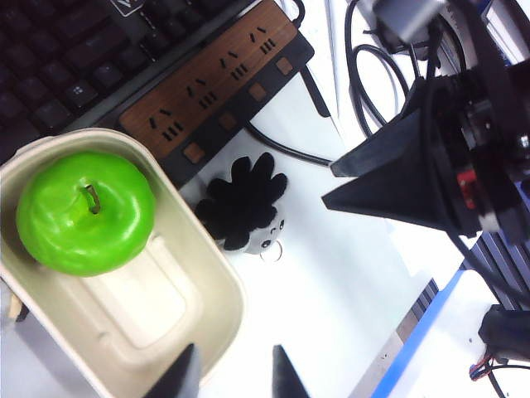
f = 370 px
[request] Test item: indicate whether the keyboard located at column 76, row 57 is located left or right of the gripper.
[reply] From what I can see, left.
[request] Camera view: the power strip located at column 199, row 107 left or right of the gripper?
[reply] Left, I think.
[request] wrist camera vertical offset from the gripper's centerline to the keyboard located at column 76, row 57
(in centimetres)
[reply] Shift 3.9 cm up to line up.
